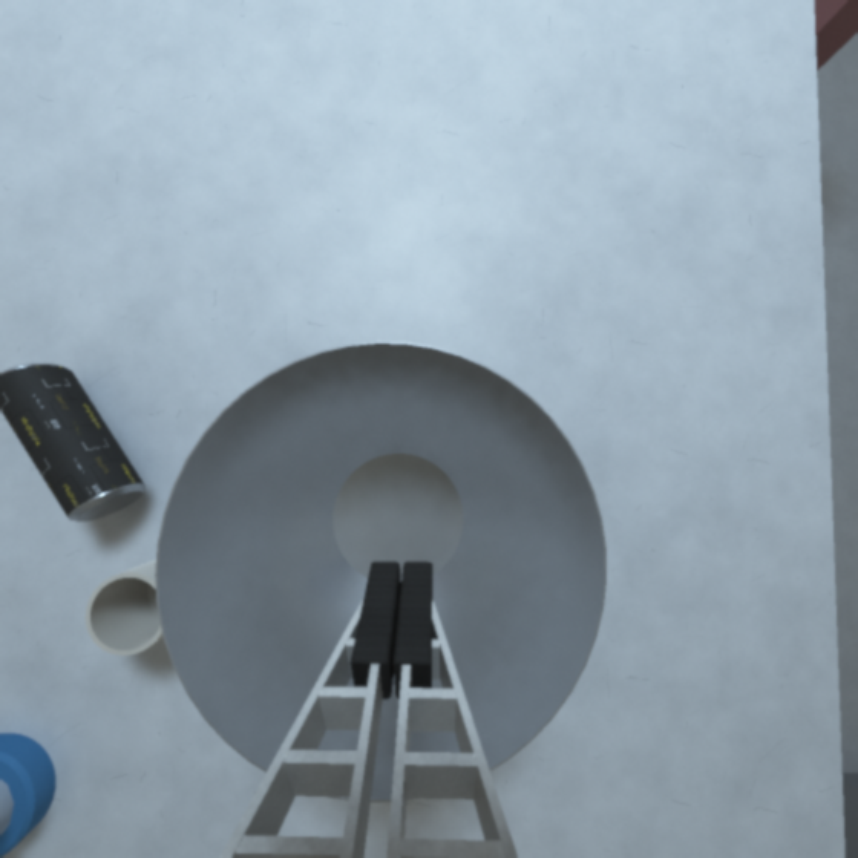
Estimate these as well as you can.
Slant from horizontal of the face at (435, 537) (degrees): 0°
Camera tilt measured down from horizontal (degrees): 86°
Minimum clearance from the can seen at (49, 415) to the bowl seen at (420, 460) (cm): 12 centimetres
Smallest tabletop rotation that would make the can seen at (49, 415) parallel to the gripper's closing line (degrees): 55°
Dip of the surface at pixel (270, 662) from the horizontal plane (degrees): 73°
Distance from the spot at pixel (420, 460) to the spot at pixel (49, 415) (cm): 30 centimetres
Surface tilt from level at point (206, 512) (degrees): 81°
